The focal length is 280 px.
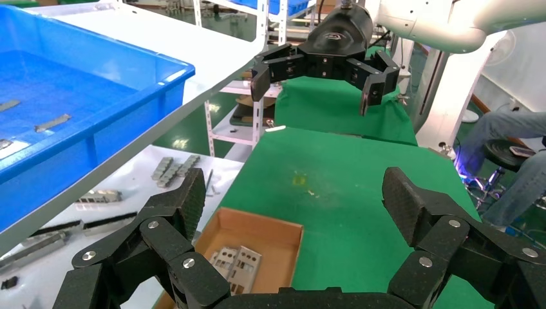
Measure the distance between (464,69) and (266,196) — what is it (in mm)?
1601

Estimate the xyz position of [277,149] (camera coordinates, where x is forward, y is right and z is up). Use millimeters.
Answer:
(869, 11, 28)

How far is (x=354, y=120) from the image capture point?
4.692 feet

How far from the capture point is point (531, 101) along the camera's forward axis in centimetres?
256.8

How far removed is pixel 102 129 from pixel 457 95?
197.4 centimetres

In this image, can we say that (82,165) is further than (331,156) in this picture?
No

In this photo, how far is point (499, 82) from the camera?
3.02 meters

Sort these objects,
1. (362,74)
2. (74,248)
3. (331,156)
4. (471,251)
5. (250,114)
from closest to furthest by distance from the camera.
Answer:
(471,251), (362,74), (74,248), (331,156), (250,114)

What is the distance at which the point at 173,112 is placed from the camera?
417 mm

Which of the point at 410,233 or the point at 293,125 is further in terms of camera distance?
the point at 293,125

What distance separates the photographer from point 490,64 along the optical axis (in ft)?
10.20

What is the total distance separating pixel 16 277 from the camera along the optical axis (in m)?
0.60

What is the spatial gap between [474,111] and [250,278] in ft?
12.66

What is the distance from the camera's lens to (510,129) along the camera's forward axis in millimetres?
1807

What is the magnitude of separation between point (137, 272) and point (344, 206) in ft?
2.03

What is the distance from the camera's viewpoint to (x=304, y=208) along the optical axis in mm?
664

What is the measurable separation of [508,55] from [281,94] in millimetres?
2839

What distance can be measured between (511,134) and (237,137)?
1793mm

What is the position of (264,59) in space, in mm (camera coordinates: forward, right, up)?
(301, -9, 106)

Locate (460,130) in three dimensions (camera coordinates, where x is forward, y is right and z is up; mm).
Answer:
(2976, 2001, 296)

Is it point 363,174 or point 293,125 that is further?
point 293,125

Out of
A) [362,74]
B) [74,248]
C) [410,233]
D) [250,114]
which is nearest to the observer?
[410,233]

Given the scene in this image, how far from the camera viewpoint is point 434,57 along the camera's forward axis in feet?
5.63
